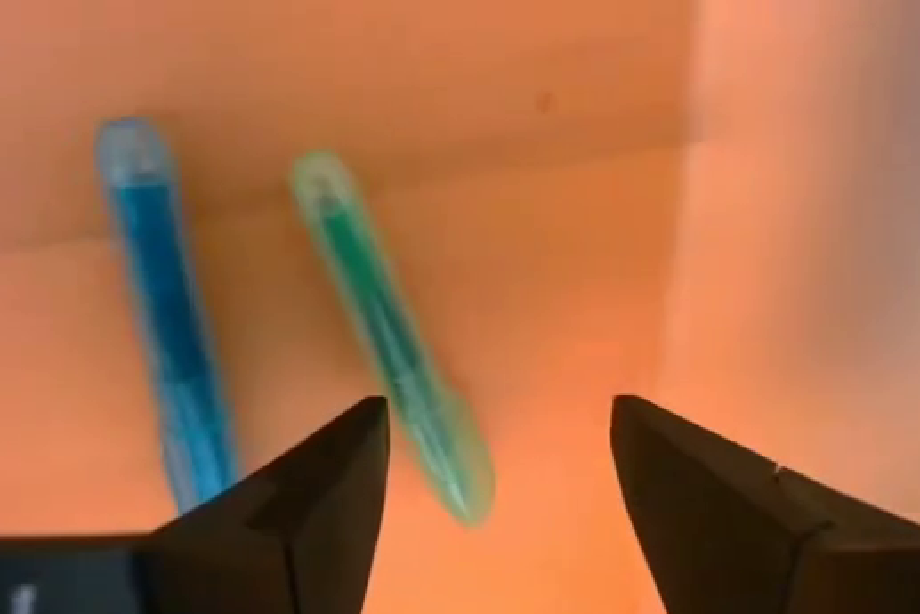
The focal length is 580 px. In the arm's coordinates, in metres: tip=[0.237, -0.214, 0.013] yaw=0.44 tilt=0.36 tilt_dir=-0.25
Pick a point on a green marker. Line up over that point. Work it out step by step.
Green marker: at (397, 358)
Where the gripper would land: (471, 361)
Offset right in the image ≈ -0.016 m
Offset up in the image ≈ 0.005 m
Image right, in the arm's axes = (cos(yaw), sin(yaw)) = (cos(0.44), sin(0.44)) = (0.905, 0.426)
Image up, in the arm's axes = (-sin(yaw), cos(yaw)) = (-0.426, 0.905)
Move = offset right × image right + offset up × image up = -0.016 × (0.905, 0.426) + 0.005 × (-0.426, 0.905) = (-0.017, -0.002) m
Goal = tip + move = (0.237, -0.214) + (-0.017, -0.002) = (0.220, -0.216) m
Distance to move = √((-0.017)² + (-0.002)²) = 0.017 m
Lined up before moving (within 0.02 m)? 0.017 < 0.02, so yes
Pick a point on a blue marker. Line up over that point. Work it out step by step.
Blue marker: at (173, 330)
Where the gripper would land: (471, 361)
Offset right in the image ≈ -0.057 m
Offset up in the image ≈ 0.019 m
Image right, in the arm's axes = (cos(yaw), sin(yaw)) = (cos(0.44), sin(0.44)) = (0.905, 0.426)
Image up, in the arm's axes = (-sin(yaw), cos(yaw)) = (-0.426, 0.905)
Move = offset right × image right + offset up × image up = -0.057 × (0.905, 0.426) + 0.019 × (-0.426, 0.905) = (-0.060, -0.007) m
Goal = tip + move = (0.237, -0.214) + (-0.060, -0.007) = (0.177, -0.221) m
Distance to move = √((-0.060)² + (-0.007)²) = 0.060 m
Lined up before moving (within 0.02 m)? 0.060 ≥ 0.02, so no
